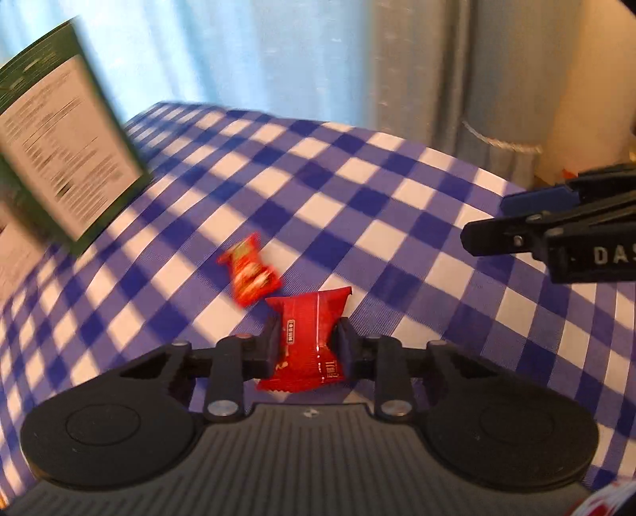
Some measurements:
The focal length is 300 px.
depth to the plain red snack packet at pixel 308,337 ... 5.3 inches.
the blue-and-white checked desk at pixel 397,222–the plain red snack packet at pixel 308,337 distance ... 4.7 inches.
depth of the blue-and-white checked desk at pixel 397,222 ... 8.4 inches.
